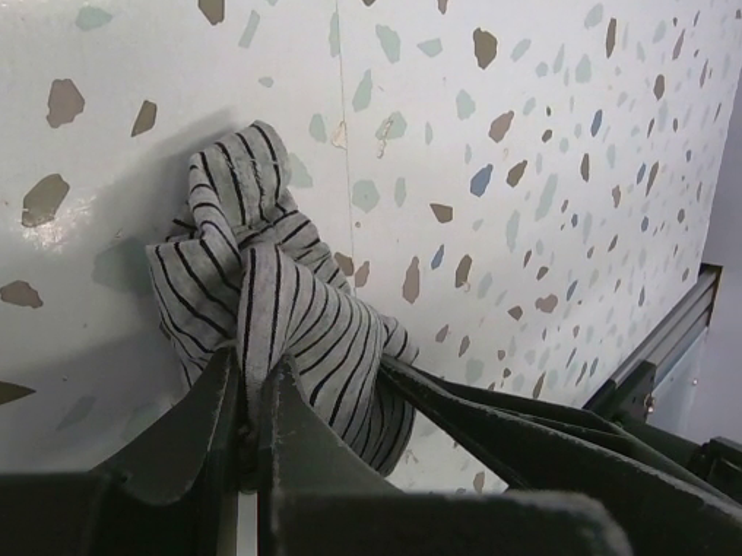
Please find the distance between the underwear @ <278, 279> and the gripper's fingertips. (Unit: centimeters)
It's 2.5 cm.
